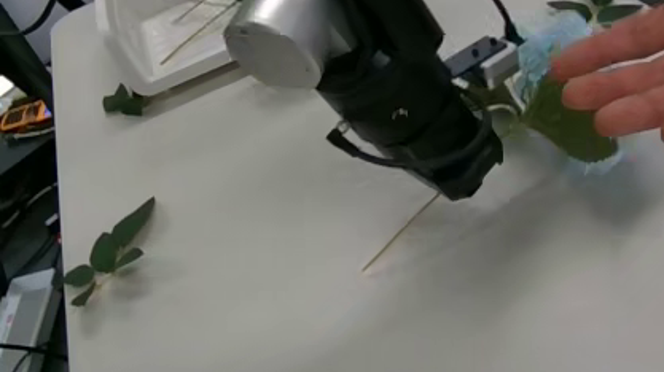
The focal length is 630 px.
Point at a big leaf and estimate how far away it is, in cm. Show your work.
Location: (123, 234)
Edges: (115, 242), (155, 202)
Apparent size = sqrt((155 - 115)**2 + (242 - 202)**2) = 57 px
True size ~ 6.0 cm
Distance from the camera = focal length * true size / apparent size = 630 * 6.0 / 57 = 66.3 cm
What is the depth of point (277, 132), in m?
0.739
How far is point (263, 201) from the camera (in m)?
0.662
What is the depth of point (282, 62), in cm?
38.4
